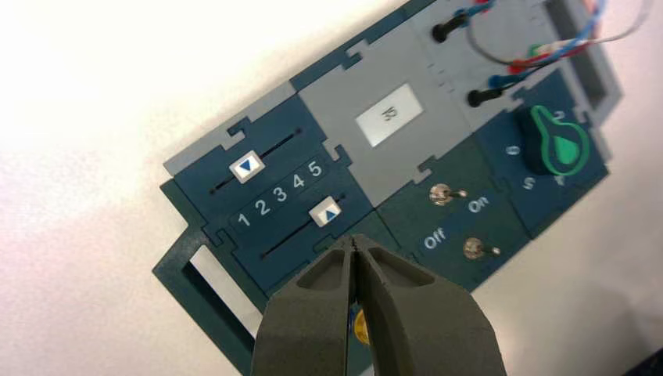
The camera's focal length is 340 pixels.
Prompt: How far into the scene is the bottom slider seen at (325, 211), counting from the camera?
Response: The depth is 242 mm.

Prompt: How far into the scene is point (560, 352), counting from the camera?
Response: The depth is 425 mm.

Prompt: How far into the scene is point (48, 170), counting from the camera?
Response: The depth is 277 mm.

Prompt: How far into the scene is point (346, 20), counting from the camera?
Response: The depth is 326 mm.

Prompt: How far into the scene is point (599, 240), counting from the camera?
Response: The depth is 424 mm.

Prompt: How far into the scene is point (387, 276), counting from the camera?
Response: The depth is 95 mm.

